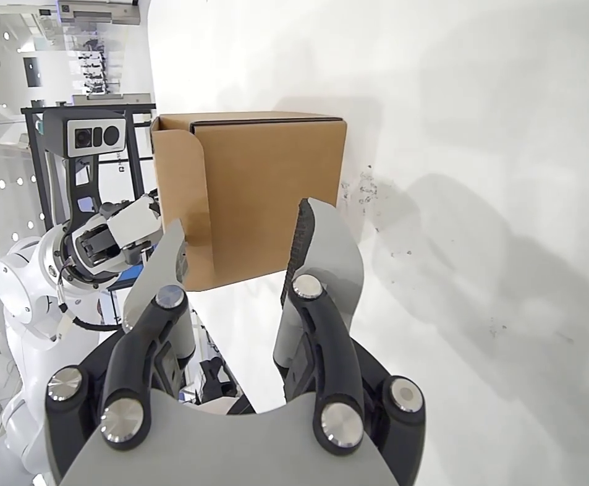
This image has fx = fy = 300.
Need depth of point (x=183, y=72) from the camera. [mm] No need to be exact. Approximately 363 millimetres.
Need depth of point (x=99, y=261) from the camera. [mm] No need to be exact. Approximately 205 millimetres.
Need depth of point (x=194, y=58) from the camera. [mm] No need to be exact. Approximately 316 millimetres.
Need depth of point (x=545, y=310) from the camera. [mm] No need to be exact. Approximately 96 millimetres.
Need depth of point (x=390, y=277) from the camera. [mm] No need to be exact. Approximately 146 millimetres.
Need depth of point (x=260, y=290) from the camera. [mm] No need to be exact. Approximately 285 millimetres.
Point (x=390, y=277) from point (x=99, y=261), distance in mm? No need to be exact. About 198 millimetres, straight-line.
